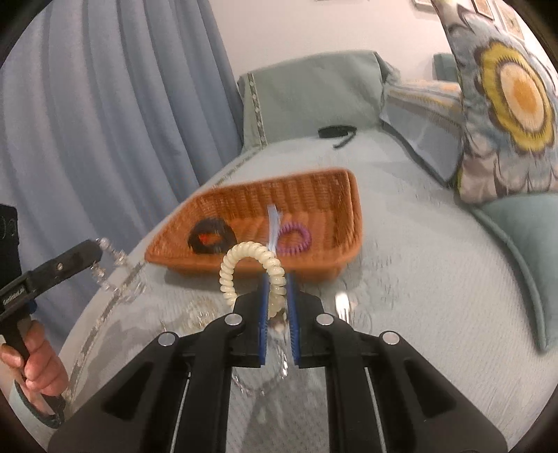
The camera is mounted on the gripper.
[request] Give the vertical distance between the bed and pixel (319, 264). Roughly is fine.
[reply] Measured up from the bed, pixel (319, 264) is at 6 centimetres.
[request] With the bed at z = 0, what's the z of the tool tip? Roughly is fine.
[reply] The tool tip's height over the bed is 9 centimetres.
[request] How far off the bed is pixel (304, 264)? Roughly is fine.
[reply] Pixel (304, 264) is 6 centimetres above the bed.
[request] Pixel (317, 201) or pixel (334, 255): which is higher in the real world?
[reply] Of pixel (317, 201) and pixel (334, 255), pixel (334, 255) is higher.
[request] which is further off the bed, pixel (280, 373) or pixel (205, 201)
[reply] The one that's higher is pixel (205, 201).
